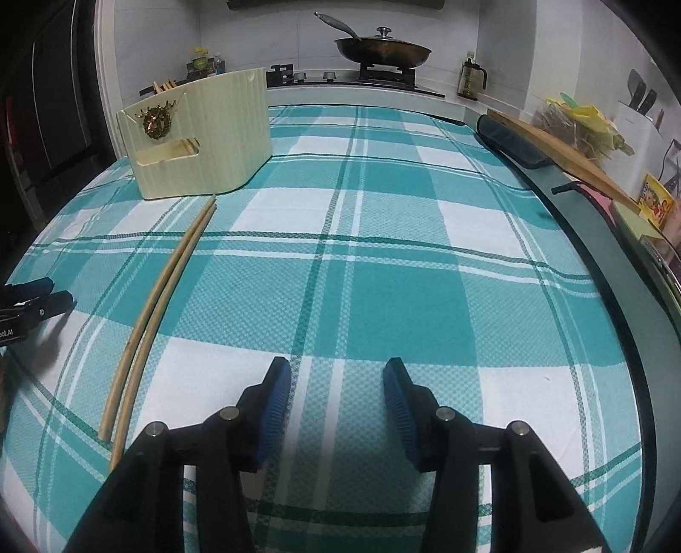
Is distance camera to the surface at <154, 292> smaller than 300 millimetres? Answer in JSON.

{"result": true}

Assess if the surface at <135, 360> is at a larger distance from the camera than the surface at <206, 135>. Answer in JSON.

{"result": false}

what depth is the surface at <394, 189> at
Answer in millimeters. Answer in JSON.

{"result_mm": 241}

How far into the scene is the surface at <411, 76>, counting from the camera? Answer in millimeters. Answer in JSON.

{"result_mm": 598}

Please give distance of the surface at <503, 129> from the surface at <154, 292>. Answer in millimeters. Answer in JSON.

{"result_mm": 541}

dist the surface at <212, 124> to the surface at <135, 360>? Answer in millimeters. Answer in JSON.

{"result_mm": 203}

Is the surface at <503, 129> nearer the camera than the surface at <212, 124>, or is it the reverse? Answer in JSON.

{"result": "surface at <212, 124>"}

